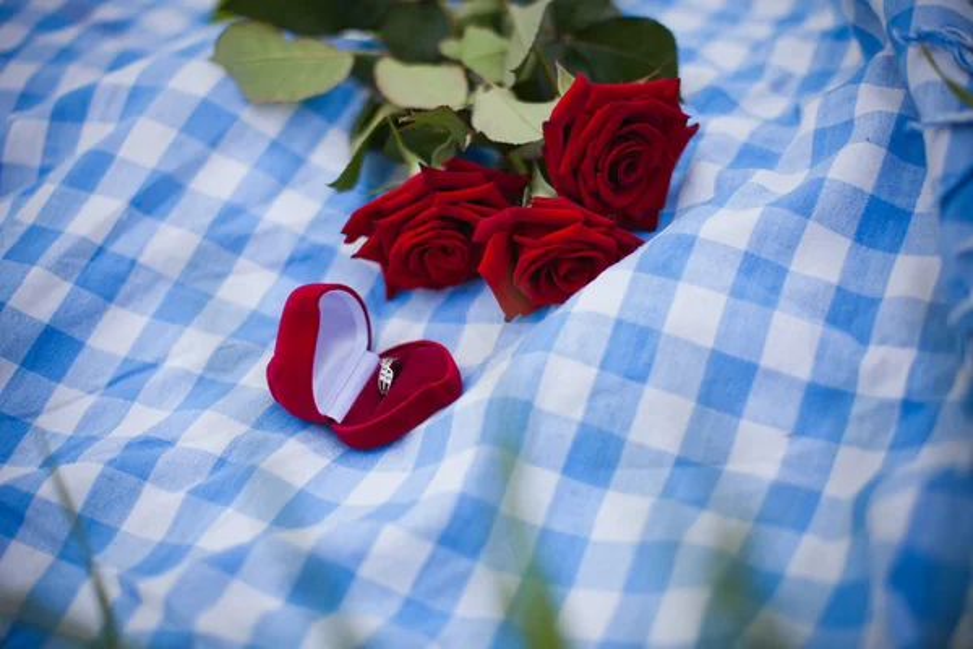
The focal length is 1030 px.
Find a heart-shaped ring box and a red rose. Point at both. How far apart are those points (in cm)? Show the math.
Heart-shaped ring box: pixel (351, 370), depth ≈ 39.6 cm
Red rose: pixel (438, 187), depth ≈ 39.3 cm
Difference in the image plane ≈ 7.8 cm
Depth difference = 39.6 - 39.3 = 0.3 cm
Total distance = √(difference in the image plane² + depth difference²) = √(7.8² + 0.3²) = 7.8 cm
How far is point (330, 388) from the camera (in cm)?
39.2
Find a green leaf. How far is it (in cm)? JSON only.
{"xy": [279, 64], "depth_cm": 45.1}
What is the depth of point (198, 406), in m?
0.396
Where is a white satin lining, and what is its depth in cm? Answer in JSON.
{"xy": [341, 354], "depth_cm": 40.2}
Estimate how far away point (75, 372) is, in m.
0.401
